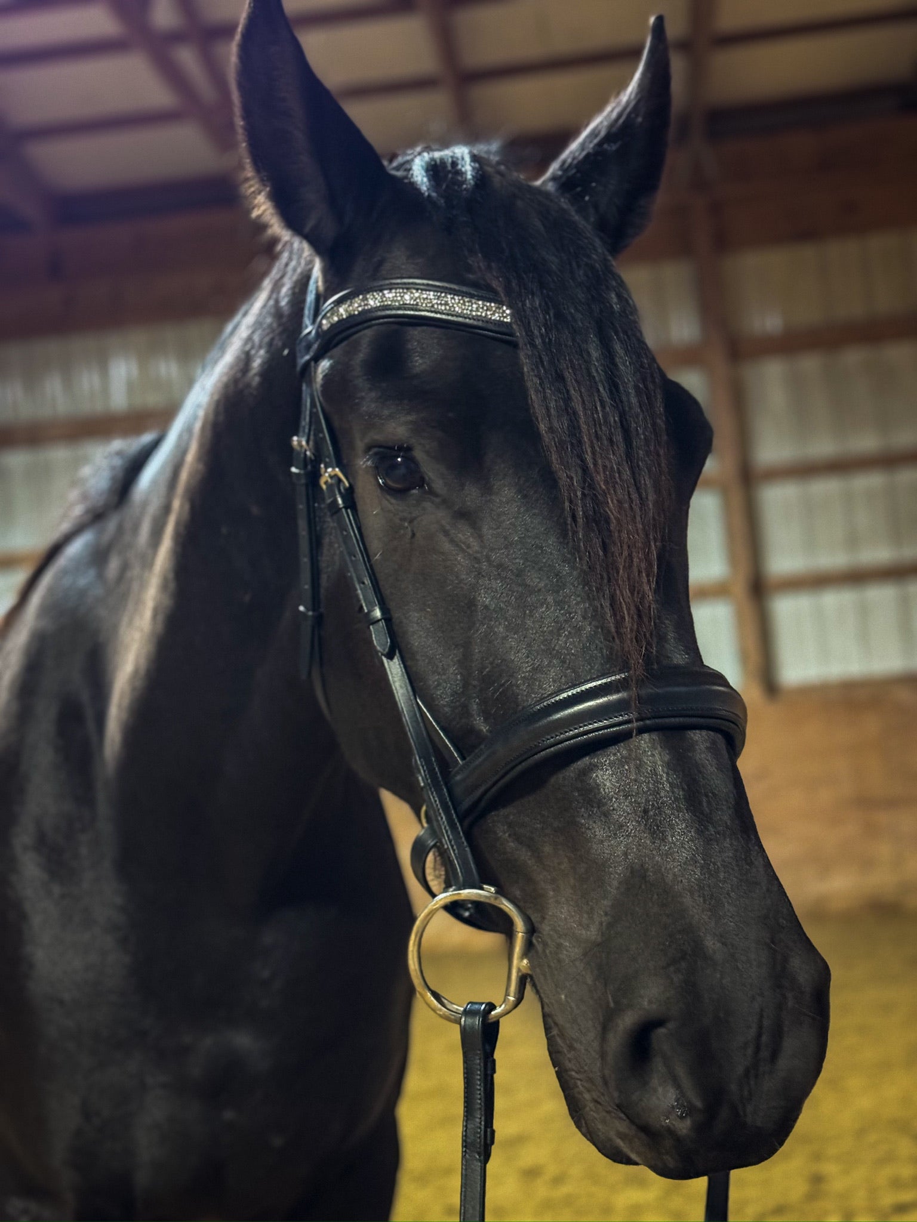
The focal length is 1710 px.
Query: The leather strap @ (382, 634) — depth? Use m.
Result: 1.178m
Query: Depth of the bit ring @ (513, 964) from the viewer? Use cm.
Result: 112.4cm
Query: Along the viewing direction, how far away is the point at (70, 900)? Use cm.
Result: 145.5cm
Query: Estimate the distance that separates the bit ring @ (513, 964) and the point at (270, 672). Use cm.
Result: 35.0cm
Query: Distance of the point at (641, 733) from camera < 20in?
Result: No
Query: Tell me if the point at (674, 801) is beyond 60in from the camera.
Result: No
